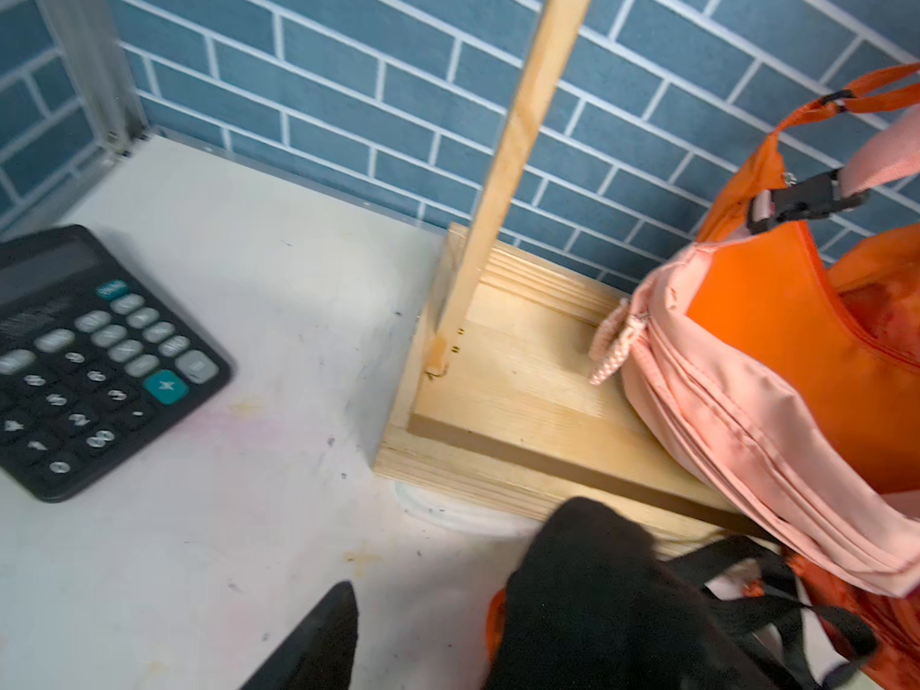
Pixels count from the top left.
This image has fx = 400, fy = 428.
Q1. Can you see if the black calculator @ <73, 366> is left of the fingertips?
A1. Yes

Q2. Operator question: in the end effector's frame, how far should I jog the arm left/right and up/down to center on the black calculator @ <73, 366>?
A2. Left 27.1 cm / down 3.2 cm

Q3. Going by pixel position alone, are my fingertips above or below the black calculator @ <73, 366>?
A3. Below

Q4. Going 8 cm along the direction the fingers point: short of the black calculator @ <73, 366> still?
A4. Yes

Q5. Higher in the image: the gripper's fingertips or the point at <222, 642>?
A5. The gripper's fingertips

